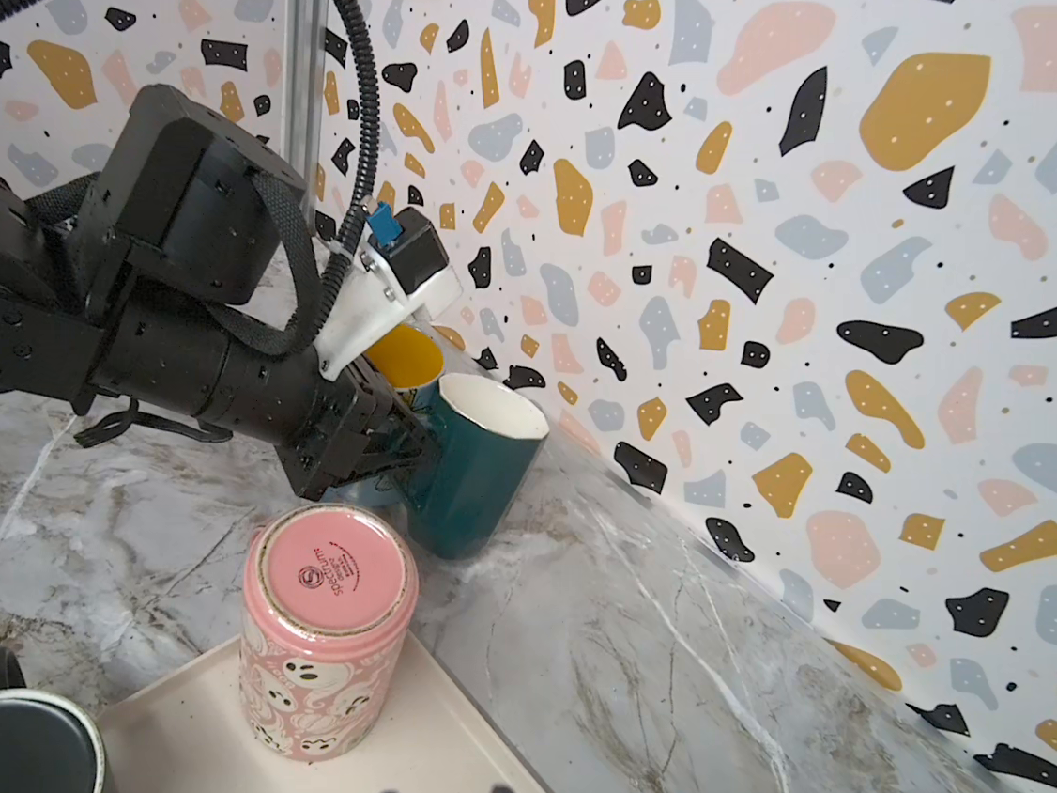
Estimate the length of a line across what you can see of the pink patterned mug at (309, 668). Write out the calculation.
Real size ≈ 13.6 cm
Edge pixels: (287, 758), (350, 507)
Apparent size = √((350 - 287)² + (758 - 507)²) = 259 px
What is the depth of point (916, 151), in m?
0.399
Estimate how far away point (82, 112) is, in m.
0.610
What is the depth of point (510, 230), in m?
0.630
